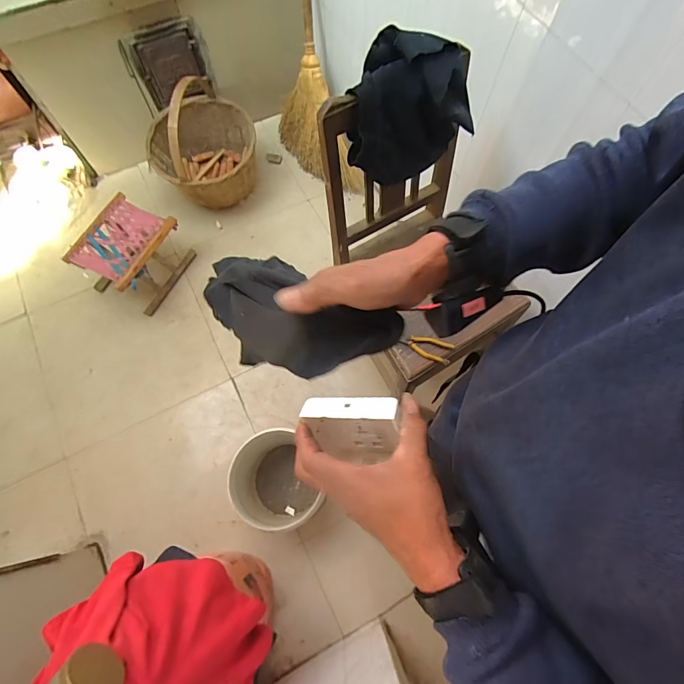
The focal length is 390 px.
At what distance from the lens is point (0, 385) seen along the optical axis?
1422 mm

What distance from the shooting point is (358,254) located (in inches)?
43.39

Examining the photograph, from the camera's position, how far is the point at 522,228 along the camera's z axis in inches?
12.72

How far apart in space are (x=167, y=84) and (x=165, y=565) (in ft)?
5.690

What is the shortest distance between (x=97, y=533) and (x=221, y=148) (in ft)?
5.296

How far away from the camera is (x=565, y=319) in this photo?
307 mm

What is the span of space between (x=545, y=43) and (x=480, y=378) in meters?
0.806

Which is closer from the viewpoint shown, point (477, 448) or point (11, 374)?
point (477, 448)

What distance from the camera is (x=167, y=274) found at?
5.274 ft

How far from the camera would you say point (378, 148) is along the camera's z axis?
793 mm

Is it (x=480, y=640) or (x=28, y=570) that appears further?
(x=28, y=570)

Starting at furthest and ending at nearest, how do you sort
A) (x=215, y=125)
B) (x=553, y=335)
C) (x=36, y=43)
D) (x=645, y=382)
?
(x=215, y=125), (x=36, y=43), (x=553, y=335), (x=645, y=382)

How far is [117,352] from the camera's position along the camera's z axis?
4.969ft

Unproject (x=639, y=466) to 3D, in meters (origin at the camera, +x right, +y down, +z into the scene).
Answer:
(0.156, 0.065, 0.205)

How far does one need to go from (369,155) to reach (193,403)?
1.055 meters

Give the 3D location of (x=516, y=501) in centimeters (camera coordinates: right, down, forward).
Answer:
(12.7, 11.6, 28.4)

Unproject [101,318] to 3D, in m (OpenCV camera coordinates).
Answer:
(-0.949, -0.093, 1.545)

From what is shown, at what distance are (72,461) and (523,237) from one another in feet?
5.100

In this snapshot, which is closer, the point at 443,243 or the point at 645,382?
the point at 645,382

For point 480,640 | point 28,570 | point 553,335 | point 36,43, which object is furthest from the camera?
point 36,43

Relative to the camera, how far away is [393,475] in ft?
1.028

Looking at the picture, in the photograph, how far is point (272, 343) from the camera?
352mm

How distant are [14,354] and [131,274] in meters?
0.588
